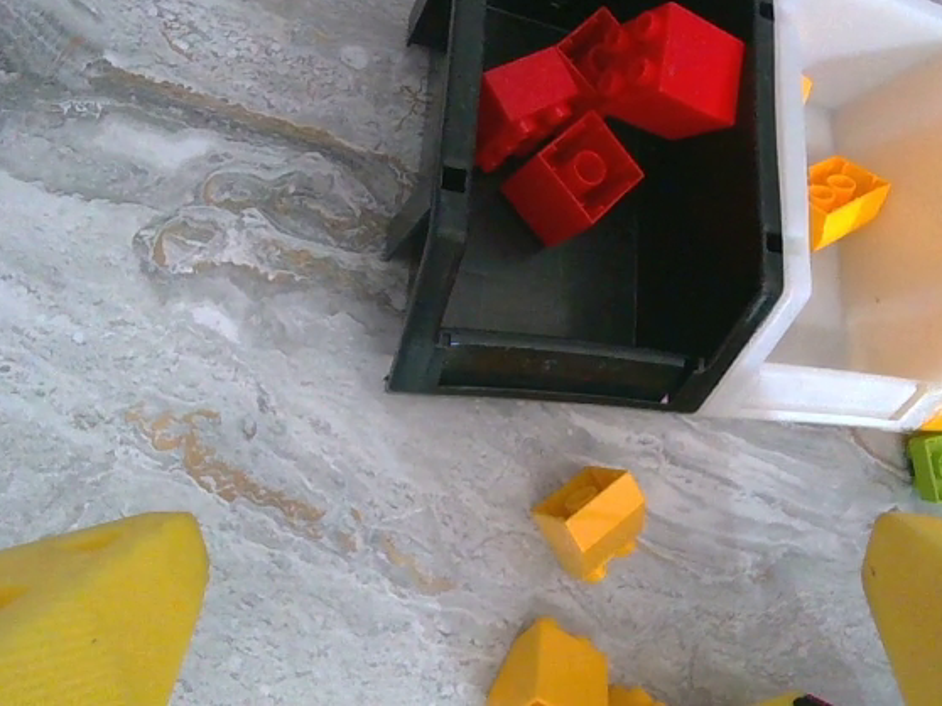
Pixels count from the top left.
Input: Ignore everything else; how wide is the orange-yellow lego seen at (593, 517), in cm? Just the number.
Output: 4
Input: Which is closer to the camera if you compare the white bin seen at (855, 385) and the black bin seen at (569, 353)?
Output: black bin
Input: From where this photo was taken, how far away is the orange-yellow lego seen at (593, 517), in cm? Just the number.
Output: 23
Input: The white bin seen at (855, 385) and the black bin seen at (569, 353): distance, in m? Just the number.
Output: 0.13
